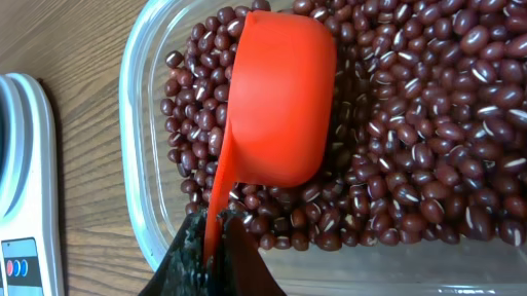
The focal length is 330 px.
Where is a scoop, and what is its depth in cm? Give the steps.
Pixel: (281, 79)
Edge pixels: (224, 134), (322, 152)
Apparent size = sqrt((322 - 224)**2 + (152 - 134)**2) = 100 px
Real size ~ 3.1 cm
Distance = focal length * real size / apparent size = 330 * 3.1 / 100 = 10.2 cm
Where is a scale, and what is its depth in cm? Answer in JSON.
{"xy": [12, 237], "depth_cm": 29.1}
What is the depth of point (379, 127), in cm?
11.2
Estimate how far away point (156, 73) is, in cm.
13.5
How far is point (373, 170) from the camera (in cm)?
11.3
